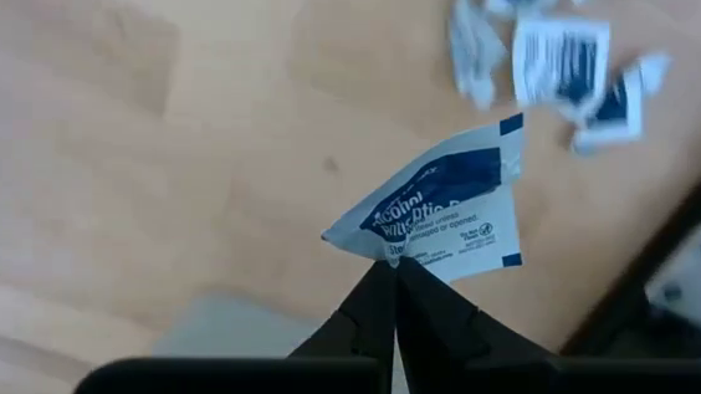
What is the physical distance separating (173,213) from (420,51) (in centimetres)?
16.3

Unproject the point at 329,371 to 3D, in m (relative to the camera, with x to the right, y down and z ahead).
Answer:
(-0.002, 0.015, 0.034)

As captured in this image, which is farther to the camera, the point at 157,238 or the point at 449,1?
the point at 157,238

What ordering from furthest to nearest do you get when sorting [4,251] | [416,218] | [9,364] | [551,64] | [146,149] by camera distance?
[9,364] > [4,251] > [146,149] > [551,64] > [416,218]

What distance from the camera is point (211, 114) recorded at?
0.694 ft

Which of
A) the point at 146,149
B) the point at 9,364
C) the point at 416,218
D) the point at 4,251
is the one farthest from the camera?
the point at 9,364

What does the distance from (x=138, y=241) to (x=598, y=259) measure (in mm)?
278

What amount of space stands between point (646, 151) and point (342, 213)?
16.9cm

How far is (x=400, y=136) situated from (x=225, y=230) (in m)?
0.115

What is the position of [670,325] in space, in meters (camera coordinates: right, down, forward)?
(0.191, 0.076, 0.234)

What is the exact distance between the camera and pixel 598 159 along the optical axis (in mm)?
217

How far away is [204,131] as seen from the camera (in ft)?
0.705

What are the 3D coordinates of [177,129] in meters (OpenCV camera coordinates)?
(-0.092, -0.036, 0.215)

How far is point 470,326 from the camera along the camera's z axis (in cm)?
6.6

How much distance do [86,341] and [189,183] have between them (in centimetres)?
14.7

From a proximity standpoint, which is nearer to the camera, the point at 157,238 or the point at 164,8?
the point at 164,8

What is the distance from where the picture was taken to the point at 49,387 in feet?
0.946

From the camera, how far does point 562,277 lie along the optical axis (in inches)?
9.67

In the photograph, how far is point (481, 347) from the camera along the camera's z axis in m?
0.059

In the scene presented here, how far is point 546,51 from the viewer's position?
0.188 m

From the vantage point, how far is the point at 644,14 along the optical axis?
7.45 inches

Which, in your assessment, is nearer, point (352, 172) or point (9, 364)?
point (352, 172)

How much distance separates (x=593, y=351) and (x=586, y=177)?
0.371 ft
